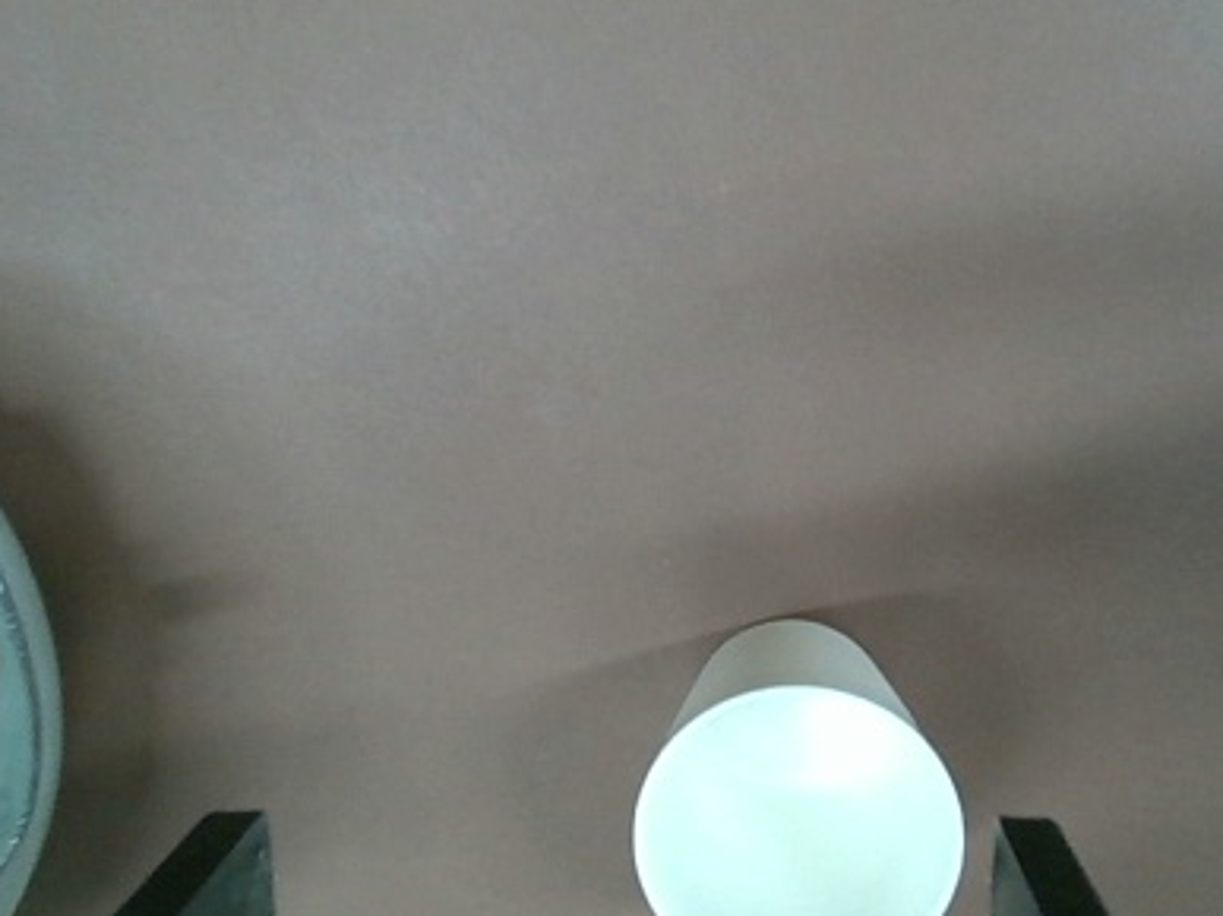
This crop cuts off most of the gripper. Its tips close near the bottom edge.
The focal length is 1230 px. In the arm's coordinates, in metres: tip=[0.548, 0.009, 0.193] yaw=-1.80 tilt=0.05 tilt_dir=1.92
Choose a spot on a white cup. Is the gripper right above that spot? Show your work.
White cup: at (801, 825)
Going straight down, the gripper lands at: (702, 555)
Gap right in the image ≈ 0.026 m
Gap up in the image ≈ -0.047 m
Image right, in the arm's axes = (cos(yaw), sin(yaw)) = (cos(-1.80), sin(-1.80)) = (-0.227, -0.974)
Image up, in the arm's axes = (-sin(yaw), cos(yaw)) = (0.974, -0.227)
Move = gap right * image right + gap up * image up = 0.026 * (-0.227, -0.974) + (-0.047) * (0.974, -0.227) = (-0.052, -0.015) m
Goal = tip + move = (0.548, 0.009) + (-0.052, -0.015) = (0.496, -0.006) m
Distance to move = sqrt((-0.052)^2 + (-0.015)^2) = 0.054 m
Lined up (within 0.02 m)? 0.054 >= 0.02, so no
